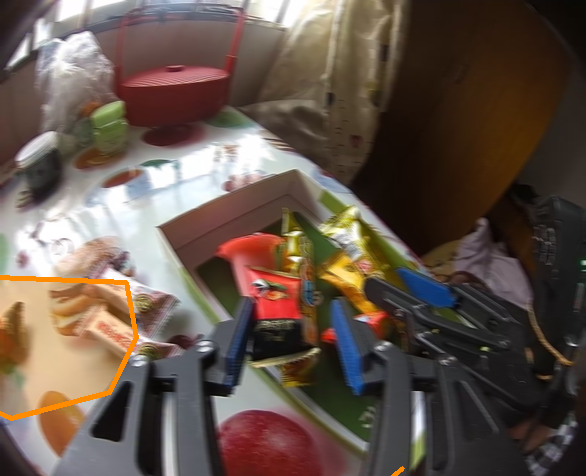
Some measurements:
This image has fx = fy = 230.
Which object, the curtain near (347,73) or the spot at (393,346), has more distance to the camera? The curtain near (347,73).
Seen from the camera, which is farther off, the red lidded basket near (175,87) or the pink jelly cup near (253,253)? The red lidded basket.
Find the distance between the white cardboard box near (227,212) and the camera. Approx. 18.6 centimetres.
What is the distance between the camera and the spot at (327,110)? Approx. 51.3 centimetres.
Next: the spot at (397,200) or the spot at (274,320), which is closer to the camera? The spot at (274,320).
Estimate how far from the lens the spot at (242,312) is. Approx. 10.3 centimetres.
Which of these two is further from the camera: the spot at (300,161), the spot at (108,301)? The spot at (300,161).
